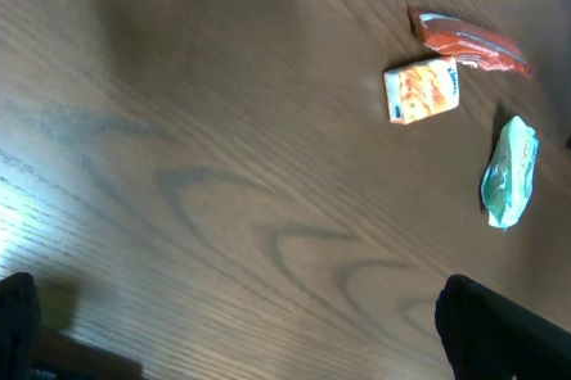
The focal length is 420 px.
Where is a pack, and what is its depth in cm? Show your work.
Pixel: (508, 172)
Edge pixels: (492, 224), (530, 126)
Apparent span = sqrt((530 - 492)^2 + (224 - 126)^2) = 105 px
Physical span ≈ 12.5 cm
Distance = focal length * physical span / apparent span = 420 * 12.5 / 105 = 50.0 cm
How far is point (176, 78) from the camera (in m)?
0.346
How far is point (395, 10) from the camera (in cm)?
41.9
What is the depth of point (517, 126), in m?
0.485
